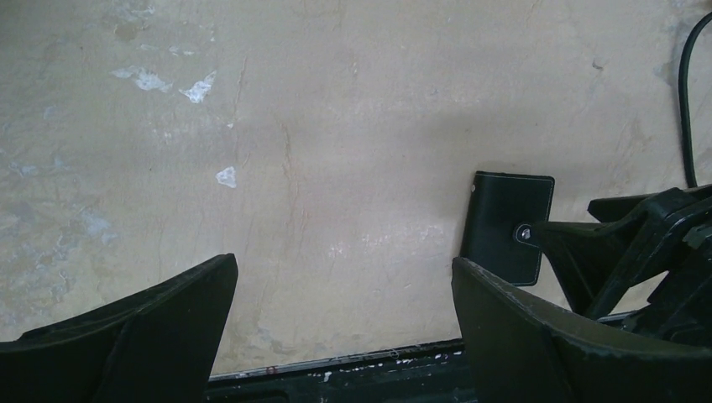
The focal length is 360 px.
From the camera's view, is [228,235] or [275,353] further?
[275,353]

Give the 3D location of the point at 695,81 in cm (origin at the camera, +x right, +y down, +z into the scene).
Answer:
(32.4, -12.0, 34.6)

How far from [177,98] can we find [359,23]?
15.5 centimetres

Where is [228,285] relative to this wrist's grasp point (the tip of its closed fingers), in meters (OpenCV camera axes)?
(-0.043, 0.007, -0.010)

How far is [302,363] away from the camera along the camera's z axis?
0.339 metres

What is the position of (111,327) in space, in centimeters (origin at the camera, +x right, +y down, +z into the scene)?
(-5.3, 2.6, 7.5)

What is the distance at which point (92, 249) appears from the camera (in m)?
0.288

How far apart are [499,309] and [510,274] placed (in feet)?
0.851

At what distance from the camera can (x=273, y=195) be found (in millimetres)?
303

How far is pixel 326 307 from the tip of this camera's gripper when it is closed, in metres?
0.198

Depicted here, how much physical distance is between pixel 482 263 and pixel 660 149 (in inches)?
8.58

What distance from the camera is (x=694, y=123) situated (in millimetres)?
356

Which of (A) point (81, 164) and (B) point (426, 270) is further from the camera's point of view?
(B) point (426, 270)

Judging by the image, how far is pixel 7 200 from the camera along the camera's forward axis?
27.2cm

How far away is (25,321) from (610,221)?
47.4 cm

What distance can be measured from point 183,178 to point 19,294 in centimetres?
16.1

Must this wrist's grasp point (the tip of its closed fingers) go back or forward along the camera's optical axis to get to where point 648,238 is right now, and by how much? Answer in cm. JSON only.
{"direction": "forward", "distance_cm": 2.5}

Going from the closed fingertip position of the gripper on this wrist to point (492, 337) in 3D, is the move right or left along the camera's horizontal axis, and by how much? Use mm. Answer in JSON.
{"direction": "right", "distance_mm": 45}

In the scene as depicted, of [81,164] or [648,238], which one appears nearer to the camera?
[648,238]

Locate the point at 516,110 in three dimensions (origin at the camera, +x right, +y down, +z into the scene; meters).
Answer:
(0.140, -0.085, 0.323)

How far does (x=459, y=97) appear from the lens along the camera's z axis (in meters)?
0.313

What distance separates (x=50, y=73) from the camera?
0.854 feet

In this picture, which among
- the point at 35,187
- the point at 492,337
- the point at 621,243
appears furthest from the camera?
the point at 35,187

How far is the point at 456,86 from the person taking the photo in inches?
12.21

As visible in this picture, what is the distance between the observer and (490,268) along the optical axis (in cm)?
33.1

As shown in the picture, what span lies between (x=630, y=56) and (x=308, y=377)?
1.393 ft

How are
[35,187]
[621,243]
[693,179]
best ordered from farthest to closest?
[693,179]
[35,187]
[621,243]
